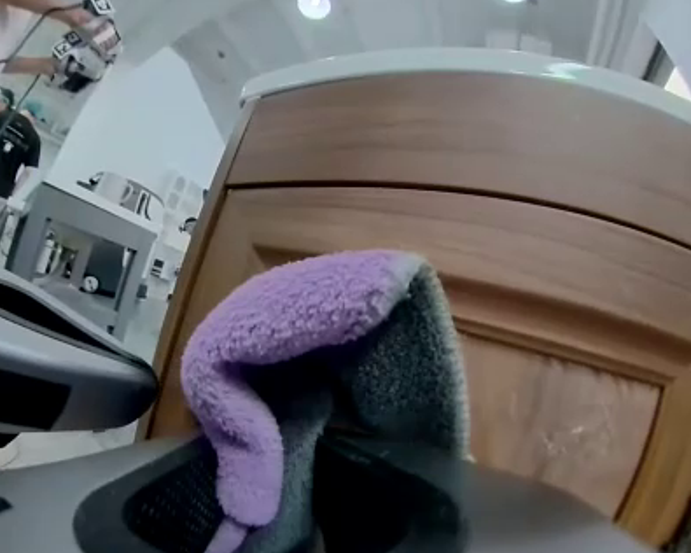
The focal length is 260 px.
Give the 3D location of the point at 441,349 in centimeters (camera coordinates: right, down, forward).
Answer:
(2.9, 2.1, 7.6)

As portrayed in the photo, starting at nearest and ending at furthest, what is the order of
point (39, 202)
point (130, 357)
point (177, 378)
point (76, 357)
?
point (76, 357)
point (130, 357)
point (177, 378)
point (39, 202)

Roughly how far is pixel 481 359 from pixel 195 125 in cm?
442.0

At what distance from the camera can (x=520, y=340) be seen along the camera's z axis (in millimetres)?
88

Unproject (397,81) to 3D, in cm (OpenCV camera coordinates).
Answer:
(3.2, -10.2, 12.8)

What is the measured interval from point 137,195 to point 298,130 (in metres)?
2.395

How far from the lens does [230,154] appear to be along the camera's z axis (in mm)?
150

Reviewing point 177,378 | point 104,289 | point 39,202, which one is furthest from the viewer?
point 104,289

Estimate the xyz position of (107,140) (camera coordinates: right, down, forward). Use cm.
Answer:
(-238.8, -153.9, 191.1)

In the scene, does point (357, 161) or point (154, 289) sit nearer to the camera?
point (357, 161)

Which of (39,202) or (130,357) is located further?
(39,202)

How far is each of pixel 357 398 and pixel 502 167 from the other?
0.104 meters

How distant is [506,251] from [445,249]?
0.072 ft

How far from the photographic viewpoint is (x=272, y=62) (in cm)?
416.0

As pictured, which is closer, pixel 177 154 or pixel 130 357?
pixel 130 357

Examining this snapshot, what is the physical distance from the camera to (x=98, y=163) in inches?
73.43

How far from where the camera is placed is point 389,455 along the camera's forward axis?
0.217 feet

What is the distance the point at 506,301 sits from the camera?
9.1 cm

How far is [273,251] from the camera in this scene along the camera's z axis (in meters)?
0.123

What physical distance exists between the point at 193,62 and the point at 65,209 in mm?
5738

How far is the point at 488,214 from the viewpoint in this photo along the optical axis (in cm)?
9.8

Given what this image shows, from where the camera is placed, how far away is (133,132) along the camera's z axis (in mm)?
2224

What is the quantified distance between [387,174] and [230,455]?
4.77 inches
